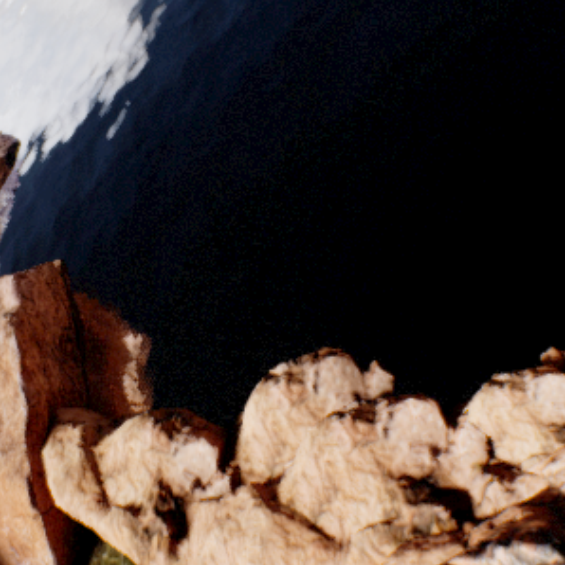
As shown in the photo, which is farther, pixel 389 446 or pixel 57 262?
pixel 57 262

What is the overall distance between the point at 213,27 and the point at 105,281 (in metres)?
26.6

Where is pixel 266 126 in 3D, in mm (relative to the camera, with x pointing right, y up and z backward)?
(-1472, 11935, -45280)

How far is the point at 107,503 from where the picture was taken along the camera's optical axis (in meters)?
34.3

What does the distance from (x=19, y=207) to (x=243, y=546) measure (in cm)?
5018

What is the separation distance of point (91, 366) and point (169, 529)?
59.3ft

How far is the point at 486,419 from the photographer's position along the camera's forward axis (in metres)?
27.0

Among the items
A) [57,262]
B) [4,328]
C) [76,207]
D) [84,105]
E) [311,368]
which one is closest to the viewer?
[311,368]

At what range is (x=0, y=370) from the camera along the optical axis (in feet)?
137

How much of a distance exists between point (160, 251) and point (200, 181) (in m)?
6.43

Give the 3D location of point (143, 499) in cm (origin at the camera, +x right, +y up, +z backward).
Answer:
(-776, -1143, -3335)

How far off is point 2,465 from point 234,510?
17531 mm

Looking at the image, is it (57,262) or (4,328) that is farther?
(57,262)

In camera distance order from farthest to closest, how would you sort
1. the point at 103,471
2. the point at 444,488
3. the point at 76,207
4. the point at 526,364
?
the point at 76,207 → the point at 103,471 → the point at 526,364 → the point at 444,488

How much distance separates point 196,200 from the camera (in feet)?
153

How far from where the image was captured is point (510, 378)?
27175mm

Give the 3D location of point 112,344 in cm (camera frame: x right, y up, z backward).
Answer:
(-1321, -460, -4567)

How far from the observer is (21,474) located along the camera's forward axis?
36.9 metres

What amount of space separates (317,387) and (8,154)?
56801 millimetres

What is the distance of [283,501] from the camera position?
2978 cm

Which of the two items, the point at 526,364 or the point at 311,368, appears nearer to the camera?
the point at 526,364

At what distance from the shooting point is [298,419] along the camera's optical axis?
3281 cm

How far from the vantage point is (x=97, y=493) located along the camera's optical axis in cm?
3458
